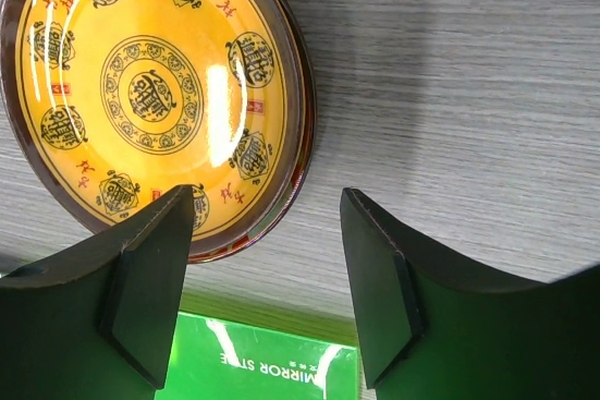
**Question:** Question for the scene: gripper goes 10 cm ahead in its facing direction — is the yellow plate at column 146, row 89 still beyond it? (yes/no)
**Answer:** No

**Question:** Lateral offset, tool tip to the yellow plate? Tell me briefly.
**Answer:** Close to 5.4 cm left.

